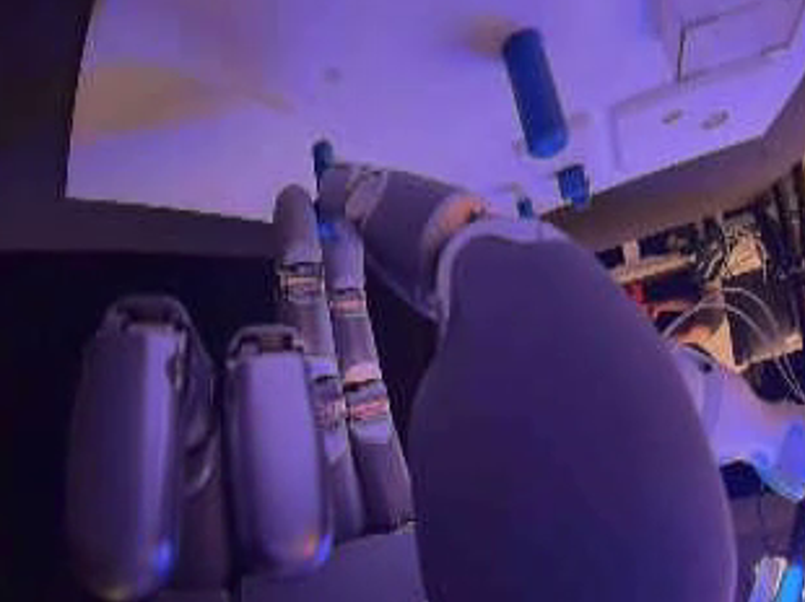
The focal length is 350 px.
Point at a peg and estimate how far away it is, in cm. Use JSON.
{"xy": [536, 92], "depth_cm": 11.0}
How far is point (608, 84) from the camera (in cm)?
16.1
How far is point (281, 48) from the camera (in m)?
0.104
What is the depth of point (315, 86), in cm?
12.9
